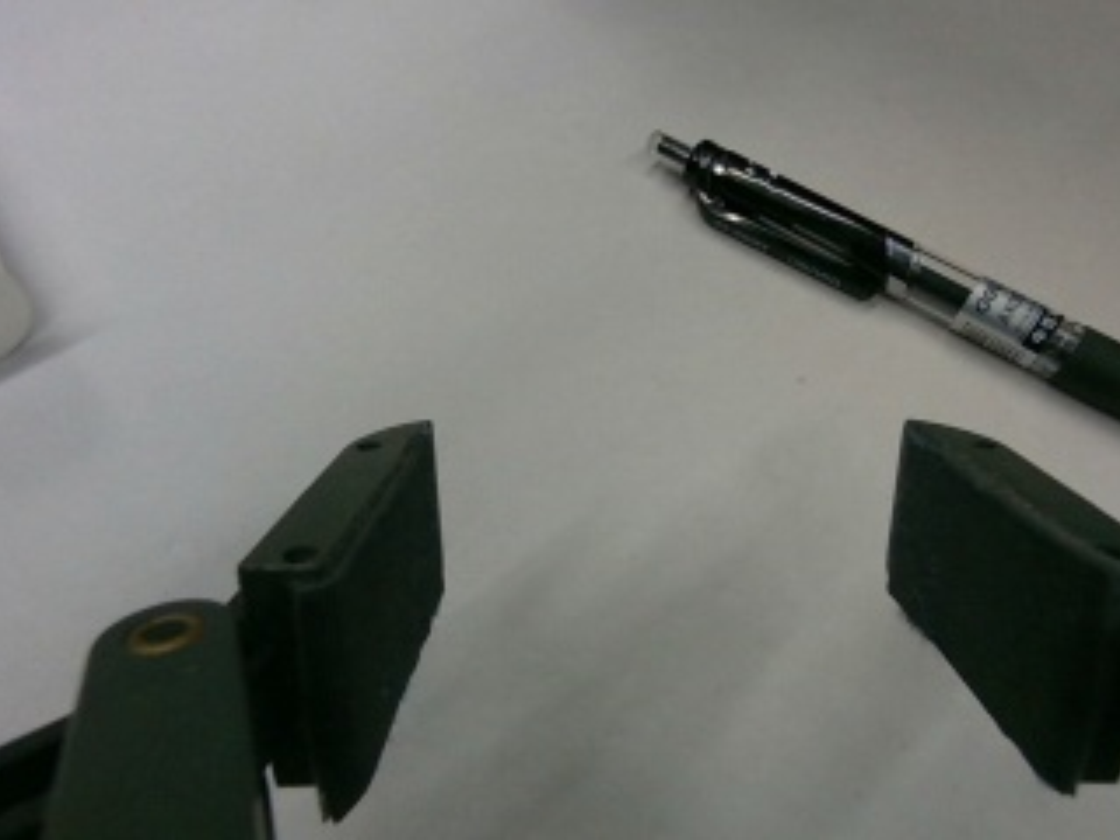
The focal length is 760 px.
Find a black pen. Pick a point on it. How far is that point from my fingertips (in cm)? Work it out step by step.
Where the fingertips would meet: pixel (673, 471), depth ~ 11.4 cm
Black pen: pixel (754, 204), depth ~ 16.1 cm
Ahead = object depth - fingertip depth = 16.1 - 11.4 = 4.7 cm
Right of the fingertips ~ 2.1 cm
Down from the fingertips ~ -5.3 cm
Straight-line distance = sqrt(ahead**2 + right**2 + down**2) = sqrt(4.7**2 + 2.1**2 + (-5.3)**2) = 7.4 cm
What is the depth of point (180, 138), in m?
0.179
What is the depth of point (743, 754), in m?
0.113
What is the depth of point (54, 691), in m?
0.115
